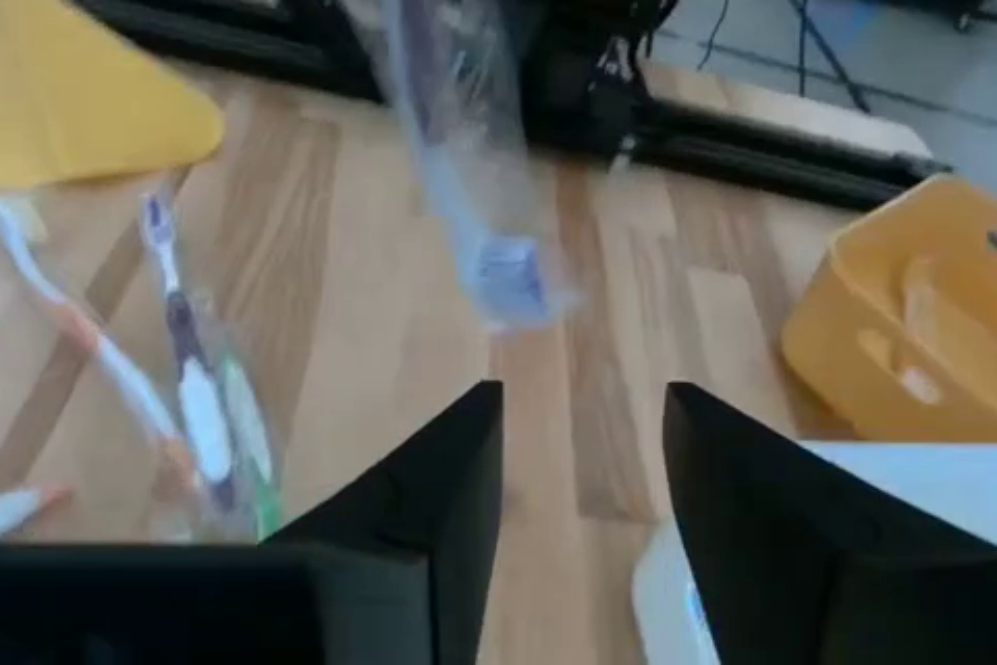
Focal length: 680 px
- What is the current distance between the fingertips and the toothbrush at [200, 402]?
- 21.4 centimetres
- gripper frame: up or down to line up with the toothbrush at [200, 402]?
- down
